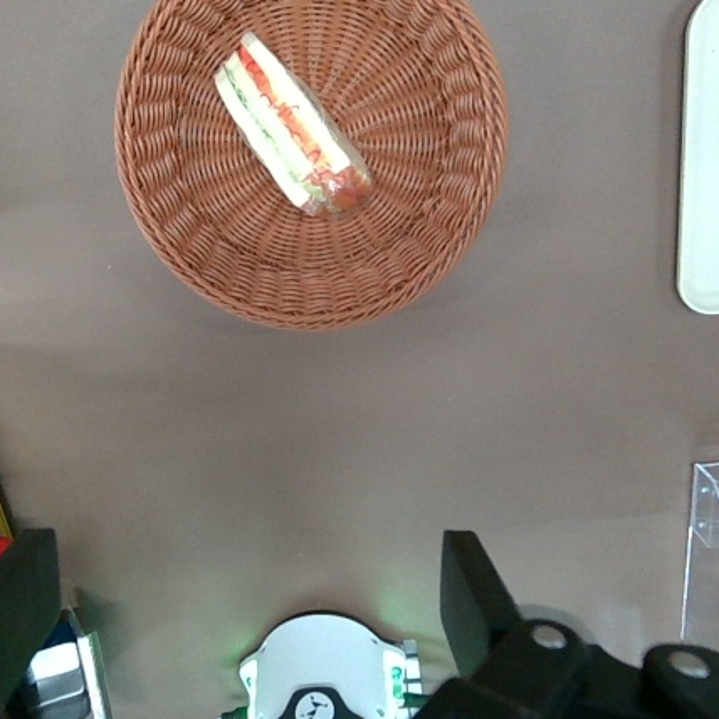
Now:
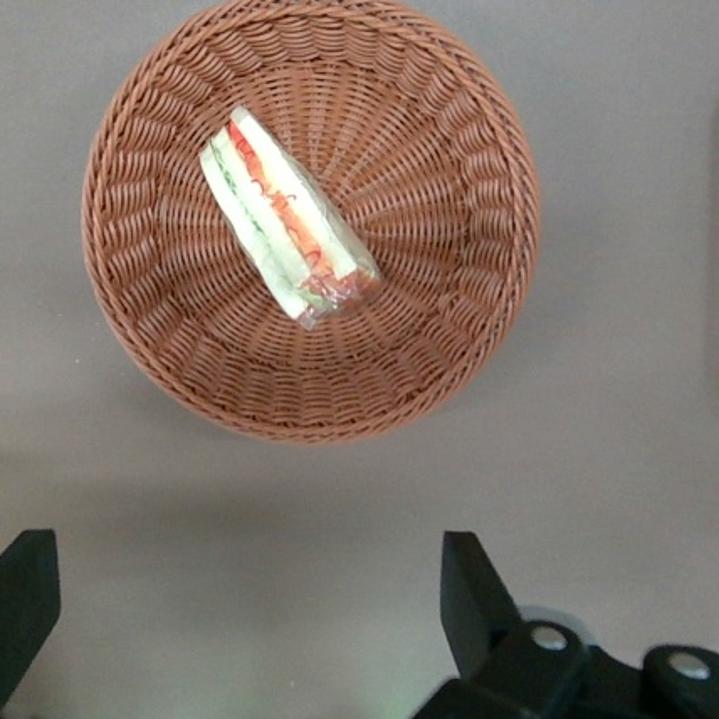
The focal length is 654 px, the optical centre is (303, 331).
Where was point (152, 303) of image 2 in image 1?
[175, 210]
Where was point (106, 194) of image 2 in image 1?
[135, 111]
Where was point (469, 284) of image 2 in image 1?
[449, 189]
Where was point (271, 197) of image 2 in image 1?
[277, 108]
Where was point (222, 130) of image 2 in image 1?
[233, 54]
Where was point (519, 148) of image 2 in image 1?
[489, 64]
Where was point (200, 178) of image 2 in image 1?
[215, 98]
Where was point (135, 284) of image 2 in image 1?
[160, 193]
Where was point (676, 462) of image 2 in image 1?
[632, 348]
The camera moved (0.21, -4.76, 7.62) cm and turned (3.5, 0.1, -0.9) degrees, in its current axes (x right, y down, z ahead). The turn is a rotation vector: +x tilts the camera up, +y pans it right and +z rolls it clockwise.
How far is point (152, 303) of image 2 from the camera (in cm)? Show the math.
Same point in image 1: (175, 210)
Lens distortion: small
Corrected for the turn = (175, 210) rotated by (-3.5, -0.1, 0.9) degrees = (177, 249)
Disparity in y = 249 − 303 = -54 px
Pixels from centre = 249 − 331 = -82 px
Depth = (focal length × move down − pixels from centre × move ahead) ÷ disparity = (654 × (-4.76) − (-82) × 7.62) ÷ (-54) = (-3113.04 − (-624.84)) ÷ (-54) = -2488.2 ÷ (-54) = 46.1 cm
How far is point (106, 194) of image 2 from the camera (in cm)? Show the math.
Same point in image 1: (135, 111)
Lens distortion: small
Corrected for the turn = (135, 111) rotated by (-3.5, -0.1, 0.9) degrees = (140, 152)
Disparity in y = 152 − 194 = -42 px
Pixels from centre = 152 − 331 = -179 px
Depth = (focal length × move down − pixels from centre × move ahead) ÷ disparity = (654 × (-4.76) − (-179) × 7.62) ÷ (-42) = (-3113.04 − (-1363.98)) ÷ (-42) = -1749.06 ÷ (-42) = 41.6 cm
